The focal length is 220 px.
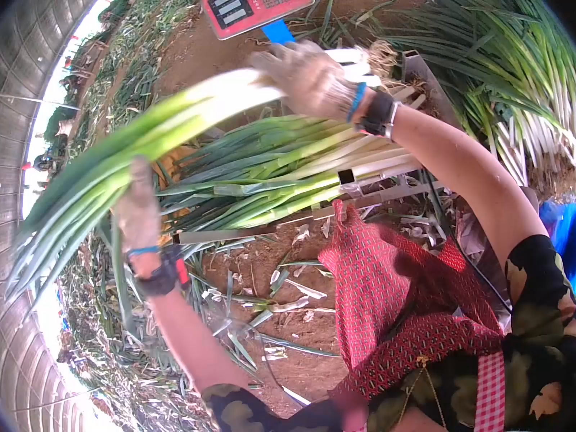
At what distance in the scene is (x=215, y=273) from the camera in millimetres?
1117

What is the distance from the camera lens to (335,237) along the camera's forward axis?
43.0 cm

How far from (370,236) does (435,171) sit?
0.20 metres

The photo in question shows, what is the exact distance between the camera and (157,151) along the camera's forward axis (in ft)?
0.74

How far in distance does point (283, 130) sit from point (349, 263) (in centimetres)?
41.8

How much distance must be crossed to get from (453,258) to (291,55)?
65.6cm

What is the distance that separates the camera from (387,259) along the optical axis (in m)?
0.41

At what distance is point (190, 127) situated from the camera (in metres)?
0.23

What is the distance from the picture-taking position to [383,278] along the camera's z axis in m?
0.39

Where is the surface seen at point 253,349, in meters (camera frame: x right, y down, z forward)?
(-0.179, 0.708, 1.007)

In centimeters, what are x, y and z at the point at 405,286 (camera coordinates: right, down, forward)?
(24.3, 14.5, 39.6)

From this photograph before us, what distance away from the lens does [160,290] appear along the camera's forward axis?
0.24 m

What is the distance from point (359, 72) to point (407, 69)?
0.846ft

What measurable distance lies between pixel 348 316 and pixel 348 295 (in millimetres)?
53

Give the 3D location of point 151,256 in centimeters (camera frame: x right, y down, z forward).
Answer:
(-17.2, 5.2, 23.8)

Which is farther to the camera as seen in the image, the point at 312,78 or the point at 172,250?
the point at 172,250

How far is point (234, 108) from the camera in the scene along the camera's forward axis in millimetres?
242

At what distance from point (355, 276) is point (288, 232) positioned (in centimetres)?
57.3

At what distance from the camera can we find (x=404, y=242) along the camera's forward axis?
0.61m
